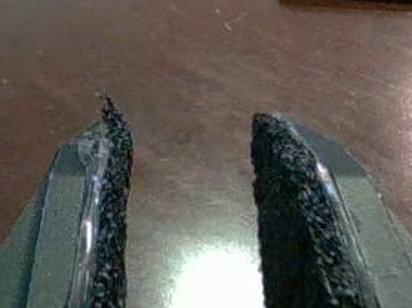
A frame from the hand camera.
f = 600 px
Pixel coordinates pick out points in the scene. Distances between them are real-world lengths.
The Euclidean distance from the point at x=281, y=58 to the point at x=240, y=86 measures 0.037 m.
Measured from the camera, the point at x=402, y=3 is 0.392 m away.
The point at x=148, y=190 appears at a camera distance of 0.246 m.
